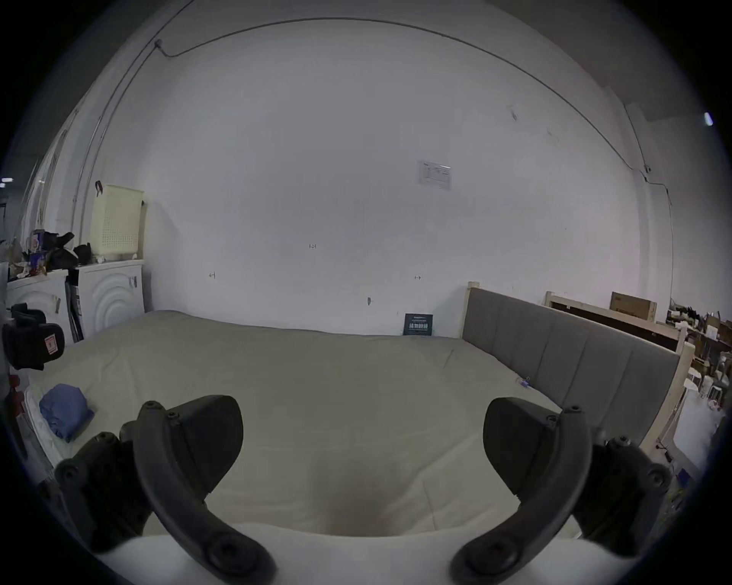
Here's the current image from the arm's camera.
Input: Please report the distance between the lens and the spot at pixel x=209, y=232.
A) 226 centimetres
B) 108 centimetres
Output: B)
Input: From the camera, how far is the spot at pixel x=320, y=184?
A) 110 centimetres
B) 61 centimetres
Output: A)
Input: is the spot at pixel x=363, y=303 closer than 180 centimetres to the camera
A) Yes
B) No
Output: A)
